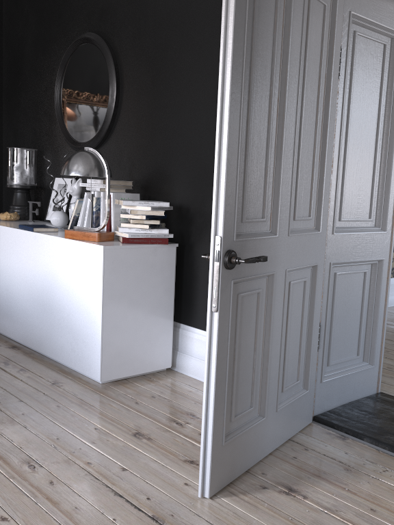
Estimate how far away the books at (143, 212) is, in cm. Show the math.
Endpoints: (125, 210), (164, 211)
Actual size ≈ 25.3 cm
Size in the image = sqrt((164 - 125)^2 + (211 - 210)^2) = 39 px
Focal length ≈ 610 px
Distance from the camera = focal length * actual size / size in the image = 610 * 25.3 / 39 = 395.7 cm
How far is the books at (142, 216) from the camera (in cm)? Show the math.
Endpoints: (120, 214), (165, 216)
Actual size ≈ 29.2 cm
Size in the image = sqrt((165 - 120)^2 + (216 - 214)^2) = 45 px
Distance from the camera = focal length * actual size / size in the image = 610 * 29.2 / 45 = 395.8 cm
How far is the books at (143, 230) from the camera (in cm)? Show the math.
Endpoints: (117, 230), (168, 231)
Actual size ≈ 33.5 cm
Size in the image = sqrt((168 - 117)^2 + (231 - 230)^2) = 51 px
Distance from the camera = focal length * actual size / size in the image = 610 * 33.5 / 51 = 400.7 cm
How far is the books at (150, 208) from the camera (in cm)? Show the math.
Endpoints: (120, 208), (172, 209)
Actual size ≈ 34.4 cm
Size in the image = sqrt((172 - 120)^2 + (209 - 208)^2) = 52 px
Distance from the camera = focal length * actual size / size in the image = 610 * 34.4 / 52 = 403.5 cm
